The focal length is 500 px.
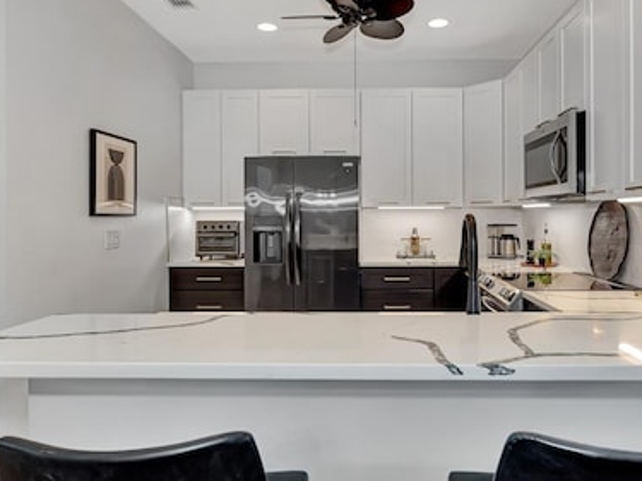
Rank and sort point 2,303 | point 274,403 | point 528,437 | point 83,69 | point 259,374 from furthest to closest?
point 83,69 → point 2,303 → point 274,403 → point 259,374 → point 528,437

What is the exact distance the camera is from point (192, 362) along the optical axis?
113cm

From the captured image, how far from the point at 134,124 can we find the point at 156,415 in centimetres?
283

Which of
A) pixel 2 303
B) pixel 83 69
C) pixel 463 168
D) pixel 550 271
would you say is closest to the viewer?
pixel 2 303

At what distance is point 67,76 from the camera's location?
2.87 meters

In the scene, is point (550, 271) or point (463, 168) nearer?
point (550, 271)

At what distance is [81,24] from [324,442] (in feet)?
9.16

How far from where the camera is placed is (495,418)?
1265 millimetres

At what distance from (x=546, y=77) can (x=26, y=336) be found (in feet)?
10.2

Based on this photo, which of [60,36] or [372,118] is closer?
[60,36]

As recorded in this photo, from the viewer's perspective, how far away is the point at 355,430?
131cm

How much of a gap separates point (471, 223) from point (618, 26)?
5.06 feet

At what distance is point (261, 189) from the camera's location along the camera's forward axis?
410 cm

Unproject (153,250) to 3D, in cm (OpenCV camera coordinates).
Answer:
(-129, 7, 406)

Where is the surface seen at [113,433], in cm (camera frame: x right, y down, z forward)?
(-53, 49, 138)

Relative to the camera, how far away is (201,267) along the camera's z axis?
14.5 feet

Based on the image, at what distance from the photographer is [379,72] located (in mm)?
4561

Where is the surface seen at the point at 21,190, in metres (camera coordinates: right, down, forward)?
(-1.41, -0.24, 2.53)

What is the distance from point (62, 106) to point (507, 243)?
3.53 meters

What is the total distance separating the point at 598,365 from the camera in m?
1.01

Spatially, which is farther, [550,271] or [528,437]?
[550,271]

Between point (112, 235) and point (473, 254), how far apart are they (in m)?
2.69

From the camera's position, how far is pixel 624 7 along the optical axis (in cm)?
211
